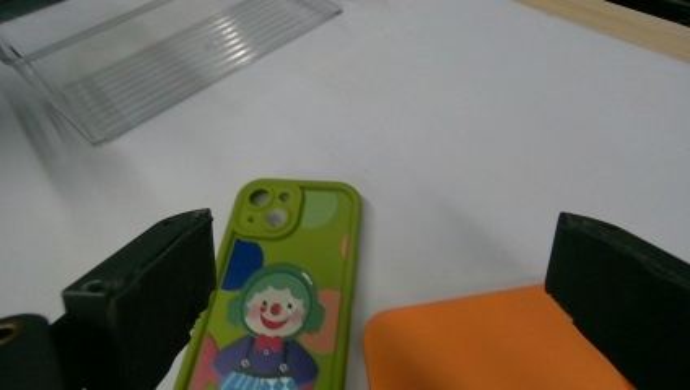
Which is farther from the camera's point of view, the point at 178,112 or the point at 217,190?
the point at 178,112

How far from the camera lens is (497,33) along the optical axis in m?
0.308

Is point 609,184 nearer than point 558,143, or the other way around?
point 609,184

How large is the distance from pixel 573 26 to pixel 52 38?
503 mm

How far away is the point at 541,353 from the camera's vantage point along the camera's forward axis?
15.5 cm

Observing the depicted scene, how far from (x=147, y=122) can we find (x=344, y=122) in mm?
156

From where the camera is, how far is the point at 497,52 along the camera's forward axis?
11.52 inches

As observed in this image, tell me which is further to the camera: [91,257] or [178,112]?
[178,112]

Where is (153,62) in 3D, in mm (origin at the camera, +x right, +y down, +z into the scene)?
(-174, -121, 321)

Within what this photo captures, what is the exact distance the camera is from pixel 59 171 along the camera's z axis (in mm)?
256

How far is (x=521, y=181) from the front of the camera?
0.720 feet

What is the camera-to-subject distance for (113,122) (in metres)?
0.279

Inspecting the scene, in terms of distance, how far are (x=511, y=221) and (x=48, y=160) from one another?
0.327m

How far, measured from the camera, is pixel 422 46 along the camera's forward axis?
305mm

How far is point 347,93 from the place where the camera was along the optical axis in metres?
0.278

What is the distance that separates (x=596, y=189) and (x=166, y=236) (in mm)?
236

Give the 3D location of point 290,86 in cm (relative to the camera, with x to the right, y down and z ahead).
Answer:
(-4.4, -8.8, 28.8)
